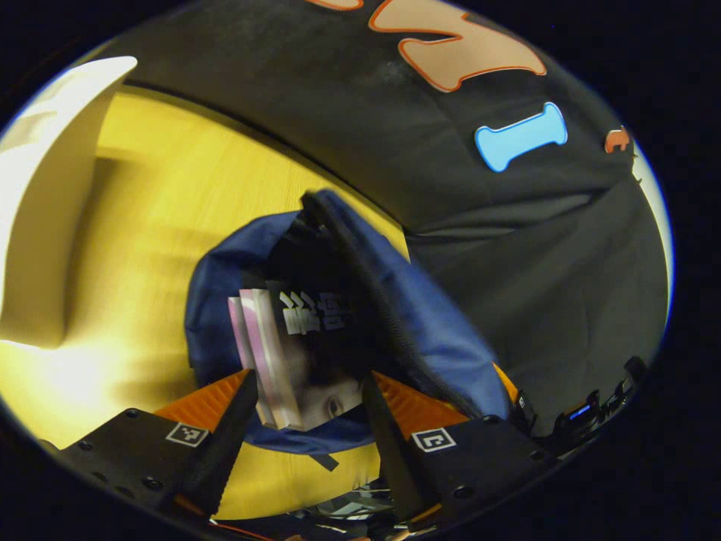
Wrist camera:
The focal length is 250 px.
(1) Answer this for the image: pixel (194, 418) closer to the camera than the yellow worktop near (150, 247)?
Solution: Yes
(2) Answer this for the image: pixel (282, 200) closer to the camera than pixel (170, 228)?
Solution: No
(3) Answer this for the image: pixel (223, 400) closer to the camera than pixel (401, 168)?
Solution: Yes
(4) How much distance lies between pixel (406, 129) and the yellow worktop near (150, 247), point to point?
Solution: Around 45.2 cm
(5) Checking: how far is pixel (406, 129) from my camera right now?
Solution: Around 36.6 cm
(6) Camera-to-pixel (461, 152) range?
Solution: Around 41.8 cm
